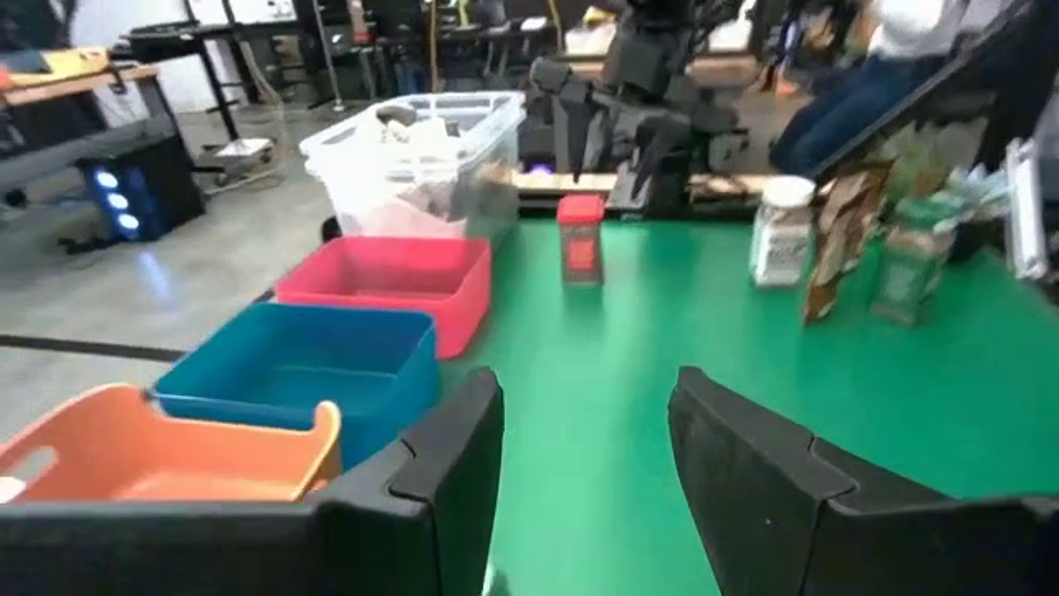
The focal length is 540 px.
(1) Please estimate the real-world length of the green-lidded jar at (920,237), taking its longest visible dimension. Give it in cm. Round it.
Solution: 11 cm
